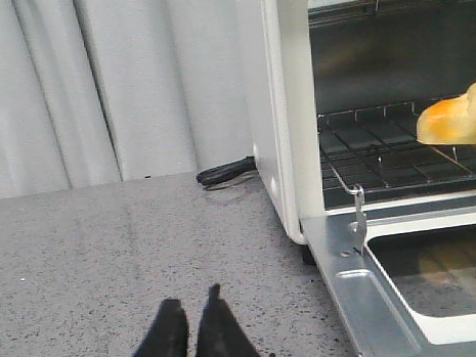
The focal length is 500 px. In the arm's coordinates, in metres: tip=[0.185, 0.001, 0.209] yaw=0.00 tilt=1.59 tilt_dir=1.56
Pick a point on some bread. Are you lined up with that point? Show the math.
Bread: at (471, 118)
Where the gripper would land, going straight down: below the picture
Error right in the picture ≈ 0.174 m
Error up in the picture ≈ 0.208 m
Picture right, in the arm's axes = (cos(yaw), sin(yaw)) = (cos(0.00), sin(0.00)) = (1.000, 0.000)
Picture up, in the arm's axes = (-sin(yaw), cos(yaw)) = (0.000, 1.000)
Move = error right * picture right + error up * picture up = 0.174 * (1.000, 0.000) + 0.208 * (0.000, 1.000) = (0.174, 0.208) m
Target = tip + move = (0.185, 0.001) + (0.174, 0.208) = (0.359, 0.209) m
Length of the move = sqrt(0.174^2 + 0.208^2) = 0.271 m
Lined up (within 0.02 m)? 0.271 >= 0.02, so no
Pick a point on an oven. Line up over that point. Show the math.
Oven: at (275, 101)
Where the gripper would land, going straight down: below the picture
Error right in the picture ≈ 0.058 m
Error up in the picture ≈ 0.218 m
Picture right, in the arm's axes = (cos(yaw), sin(yaw)) = (cos(0.00), sin(0.00)) = (1.000, 0.000)
Picture up, in the arm's axes = (-sin(yaw), cos(yaw)) = (0.000, 1.000)
Move = error right * picture right + error up * picture up = 0.058 * (1.000, 0.000) + 0.218 * (0.000, 1.000) = (0.058, 0.218) m
Target = tip + move = (0.185, 0.001) + (0.058, 0.218) = (0.243, 0.219) m
Length of the move = sqrt(0.058^2 + 0.218^2) = 0.226 m
Lined up to begin with (within 0.02 m)? 0.226 >= 0.02, so no
